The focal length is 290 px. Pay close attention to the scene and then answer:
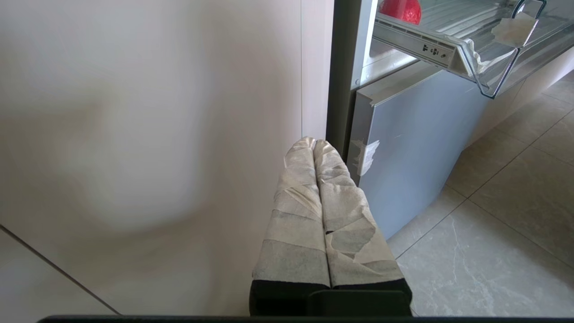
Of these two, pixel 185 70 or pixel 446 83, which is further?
pixel 446 83

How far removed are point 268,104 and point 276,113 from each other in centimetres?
2.8

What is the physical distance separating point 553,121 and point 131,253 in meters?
2.097

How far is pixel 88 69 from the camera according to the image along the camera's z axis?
0.303 metres

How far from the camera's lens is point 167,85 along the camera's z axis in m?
0.362

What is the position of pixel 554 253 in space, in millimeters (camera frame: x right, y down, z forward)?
(1037, 349, 1143)

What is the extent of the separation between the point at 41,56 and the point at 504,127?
193.8 centimetres

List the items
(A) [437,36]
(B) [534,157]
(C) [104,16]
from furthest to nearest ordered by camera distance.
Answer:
(B) [534,157] → (A) [437,36] → (C) [104,16]

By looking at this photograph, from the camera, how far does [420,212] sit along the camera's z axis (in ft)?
4.067

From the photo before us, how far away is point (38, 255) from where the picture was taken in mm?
390

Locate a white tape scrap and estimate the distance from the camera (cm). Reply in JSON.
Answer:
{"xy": [511, 28], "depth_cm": 38.3}

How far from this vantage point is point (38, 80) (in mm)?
285

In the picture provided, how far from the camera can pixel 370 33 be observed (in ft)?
1.688

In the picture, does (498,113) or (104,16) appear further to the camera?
(498,113)

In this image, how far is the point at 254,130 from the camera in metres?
0.498

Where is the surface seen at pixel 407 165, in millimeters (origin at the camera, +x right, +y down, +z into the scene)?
(334, 6, 815)

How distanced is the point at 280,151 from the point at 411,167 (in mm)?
452

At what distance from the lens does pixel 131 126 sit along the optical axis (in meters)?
0.365
